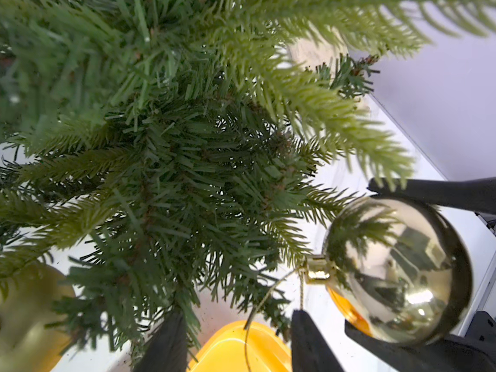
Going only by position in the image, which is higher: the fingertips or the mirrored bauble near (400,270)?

the mirrored bauble near (400,270)

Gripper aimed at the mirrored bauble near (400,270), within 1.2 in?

no

